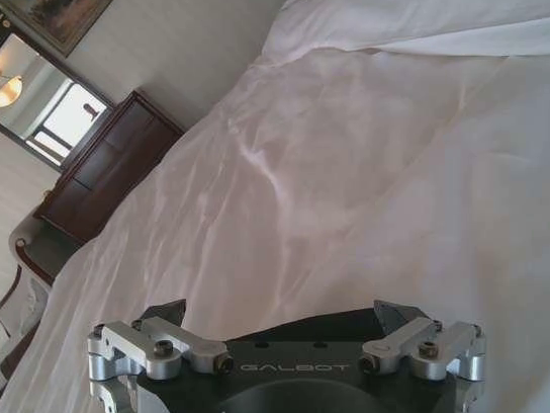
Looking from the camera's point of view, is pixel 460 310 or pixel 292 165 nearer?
pixel 460 310

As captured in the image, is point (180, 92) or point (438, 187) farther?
point (180, 92)

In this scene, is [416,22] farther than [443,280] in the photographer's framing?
Yes

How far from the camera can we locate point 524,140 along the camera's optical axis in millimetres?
253

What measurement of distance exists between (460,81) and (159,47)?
3057 millimetres

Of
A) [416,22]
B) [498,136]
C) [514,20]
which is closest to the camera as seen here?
[498,136]

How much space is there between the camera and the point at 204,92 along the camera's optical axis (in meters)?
3.203

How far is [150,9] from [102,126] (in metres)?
0.975

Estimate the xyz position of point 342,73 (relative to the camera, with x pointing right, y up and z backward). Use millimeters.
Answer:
(96, 190, -573)

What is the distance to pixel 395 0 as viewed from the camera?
50.8cm

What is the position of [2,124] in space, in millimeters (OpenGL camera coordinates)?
(-2017, 611, -2860)

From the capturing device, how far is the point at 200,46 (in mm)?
3088

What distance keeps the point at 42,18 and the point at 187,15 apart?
1013mm

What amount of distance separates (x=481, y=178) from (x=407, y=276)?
7.9 centimetres

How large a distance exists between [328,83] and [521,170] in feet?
1.279

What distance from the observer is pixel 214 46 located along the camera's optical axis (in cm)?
311.4

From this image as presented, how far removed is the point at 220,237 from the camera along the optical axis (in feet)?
1.746

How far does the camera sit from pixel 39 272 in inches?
102.14

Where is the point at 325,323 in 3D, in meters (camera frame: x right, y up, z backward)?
(0.035, -0.081, -0.274)

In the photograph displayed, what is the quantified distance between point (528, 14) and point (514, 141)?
4.79 inches

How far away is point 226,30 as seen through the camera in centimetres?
310.2

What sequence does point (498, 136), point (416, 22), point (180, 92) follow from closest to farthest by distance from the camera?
point (498, 136) < point (416, 22) < point (180, 92)

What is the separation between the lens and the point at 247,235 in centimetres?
49.1
